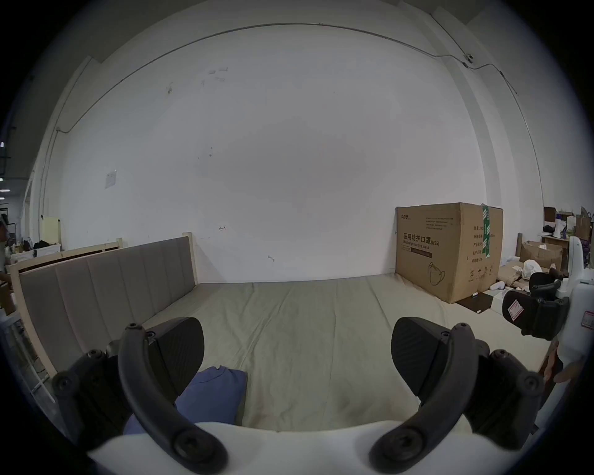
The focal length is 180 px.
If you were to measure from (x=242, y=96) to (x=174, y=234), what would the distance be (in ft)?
3.986

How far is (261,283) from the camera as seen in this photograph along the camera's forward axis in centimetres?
114.7

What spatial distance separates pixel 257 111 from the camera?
1070 mm

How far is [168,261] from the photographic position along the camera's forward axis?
2.753 ft

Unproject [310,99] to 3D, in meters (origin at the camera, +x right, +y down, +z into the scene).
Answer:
(0.103, -1.052, 1.064)

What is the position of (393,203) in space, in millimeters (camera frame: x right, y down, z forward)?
(708, -261, 1161)

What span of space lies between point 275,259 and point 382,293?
0.715m

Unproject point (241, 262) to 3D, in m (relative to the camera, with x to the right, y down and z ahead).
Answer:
(-0.388, 0.170, 1.182)

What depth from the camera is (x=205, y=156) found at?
109.2cm

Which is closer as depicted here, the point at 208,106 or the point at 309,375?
the point at 309,375

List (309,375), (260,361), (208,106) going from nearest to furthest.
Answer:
(309,375)
(260,361)
(208,106)

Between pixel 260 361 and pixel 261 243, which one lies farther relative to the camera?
pixel 261 243

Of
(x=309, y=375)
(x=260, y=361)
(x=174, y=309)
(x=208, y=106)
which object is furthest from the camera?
(x=208, y=106)

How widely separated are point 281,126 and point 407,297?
4.409 feet

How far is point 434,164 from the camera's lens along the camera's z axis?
3.637ft

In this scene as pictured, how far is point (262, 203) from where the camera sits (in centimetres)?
114.8

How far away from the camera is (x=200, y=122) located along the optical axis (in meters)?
1.054

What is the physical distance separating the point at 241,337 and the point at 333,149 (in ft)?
3.995

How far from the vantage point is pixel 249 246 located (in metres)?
1.174

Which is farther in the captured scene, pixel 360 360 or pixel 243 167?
pixel 243 167

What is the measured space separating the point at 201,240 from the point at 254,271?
1.476 feet

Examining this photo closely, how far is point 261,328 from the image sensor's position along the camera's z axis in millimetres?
628

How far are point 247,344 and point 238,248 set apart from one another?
751 mm
